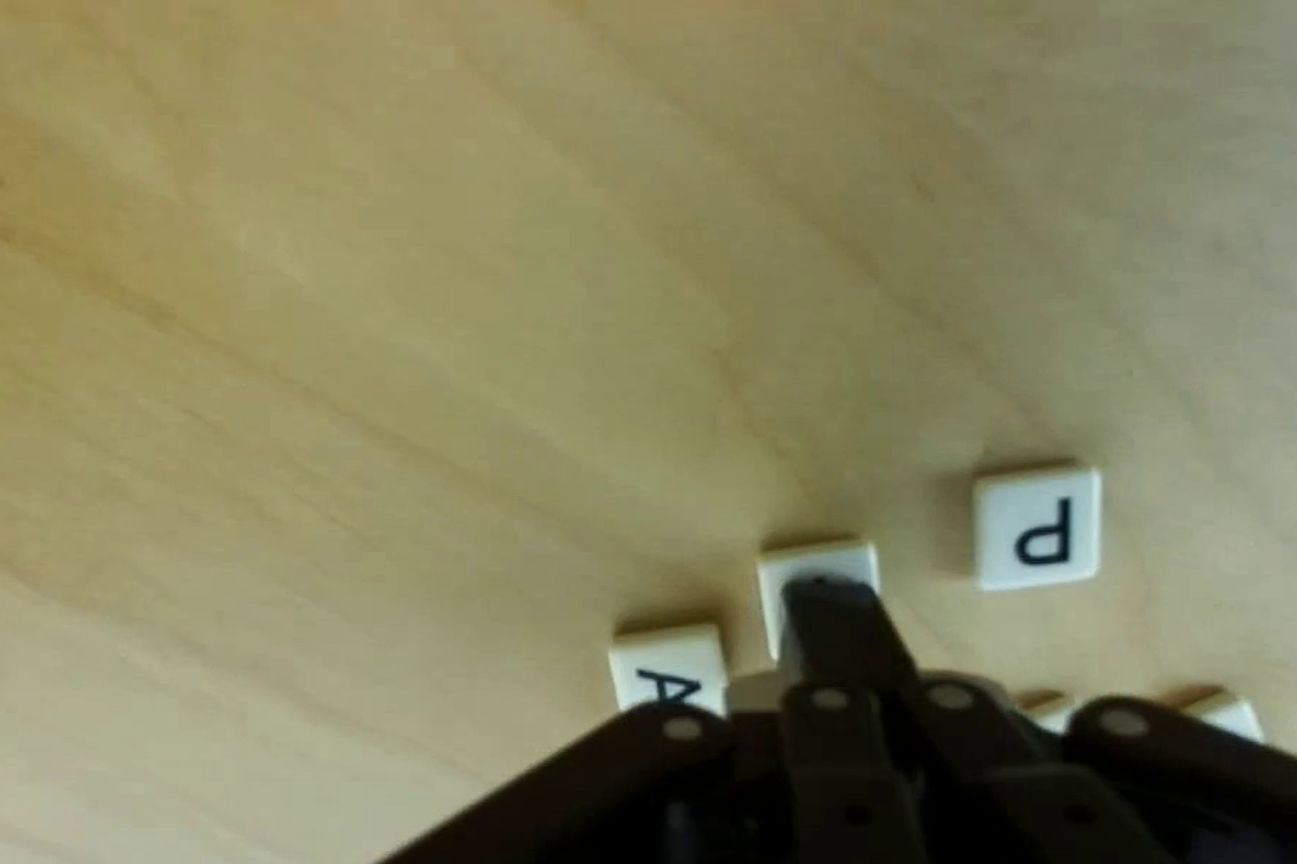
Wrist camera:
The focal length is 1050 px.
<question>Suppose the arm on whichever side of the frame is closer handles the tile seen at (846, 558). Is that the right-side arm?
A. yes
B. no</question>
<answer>A</answer>
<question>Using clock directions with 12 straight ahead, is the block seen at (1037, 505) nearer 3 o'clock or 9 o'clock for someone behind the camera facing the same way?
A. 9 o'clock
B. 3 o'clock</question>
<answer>B</answer>
